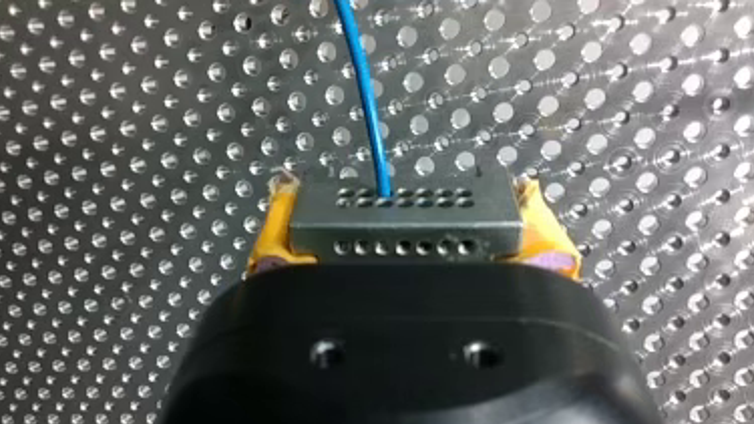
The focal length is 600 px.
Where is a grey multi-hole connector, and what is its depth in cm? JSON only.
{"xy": [449, 220], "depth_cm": 11.2}
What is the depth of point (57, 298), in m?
0.380
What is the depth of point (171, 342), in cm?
37.0
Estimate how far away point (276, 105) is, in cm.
30.6
